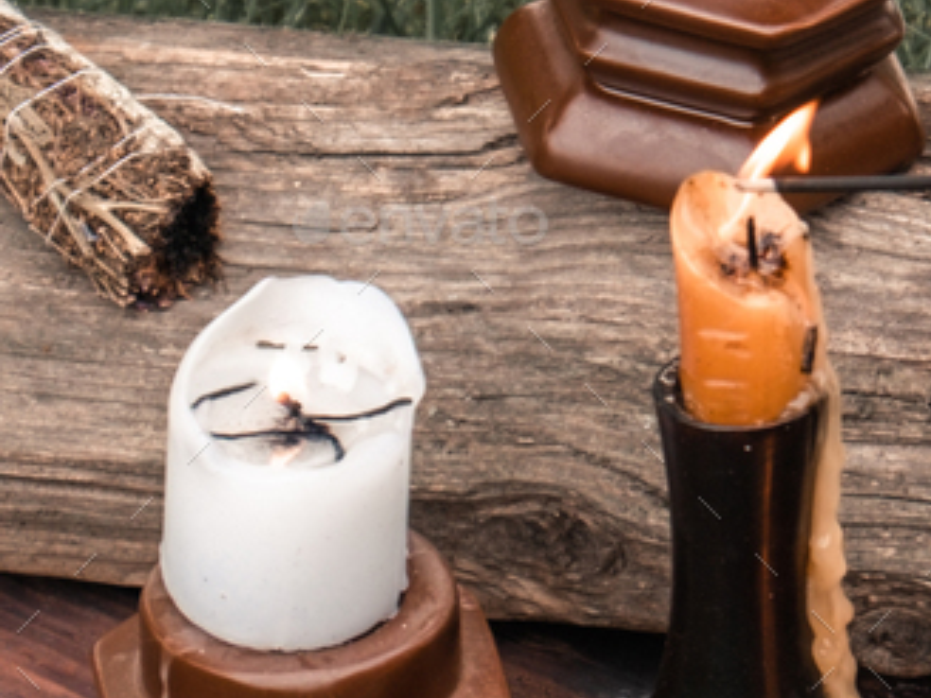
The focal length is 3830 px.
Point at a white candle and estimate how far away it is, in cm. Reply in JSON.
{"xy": [290, 466], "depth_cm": 87.5}
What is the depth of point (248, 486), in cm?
87.1
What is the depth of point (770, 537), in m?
0.857
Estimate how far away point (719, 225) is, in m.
0.840
